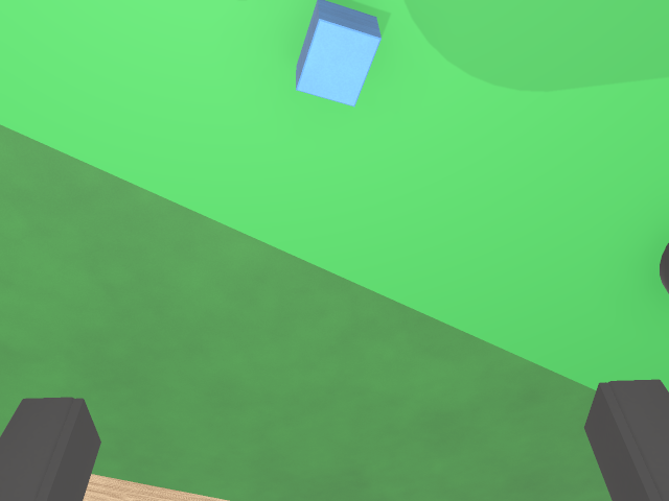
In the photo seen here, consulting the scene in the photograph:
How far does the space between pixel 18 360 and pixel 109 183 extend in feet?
0.532

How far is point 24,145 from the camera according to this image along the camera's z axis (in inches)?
12.47

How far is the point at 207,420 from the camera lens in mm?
469

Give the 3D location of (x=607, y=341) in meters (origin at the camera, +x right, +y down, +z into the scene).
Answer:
(0.180, 0.060, 0.430)

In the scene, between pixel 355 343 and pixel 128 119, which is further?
pixel 355 343

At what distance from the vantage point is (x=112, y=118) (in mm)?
309

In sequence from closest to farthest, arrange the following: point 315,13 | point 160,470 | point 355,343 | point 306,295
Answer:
point 315,13 < point 306,295 < point 355,343 < point 160,470

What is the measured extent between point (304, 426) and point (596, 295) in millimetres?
224

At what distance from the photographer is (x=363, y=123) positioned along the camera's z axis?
31.6 centimetres

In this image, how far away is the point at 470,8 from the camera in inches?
11.08

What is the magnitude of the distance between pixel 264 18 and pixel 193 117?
0.060 m

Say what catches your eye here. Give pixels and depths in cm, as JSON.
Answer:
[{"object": "block", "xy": [337, 52], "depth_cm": 26.7}]

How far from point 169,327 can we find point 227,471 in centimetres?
16.9

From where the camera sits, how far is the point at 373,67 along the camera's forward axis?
29.7 centimetres

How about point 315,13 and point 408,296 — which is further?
point 408,296

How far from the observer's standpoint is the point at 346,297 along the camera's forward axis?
39.4cm

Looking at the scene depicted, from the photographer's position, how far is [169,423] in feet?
1.542

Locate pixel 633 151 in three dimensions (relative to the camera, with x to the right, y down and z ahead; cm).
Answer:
(15.3, -5.0, 33.3)
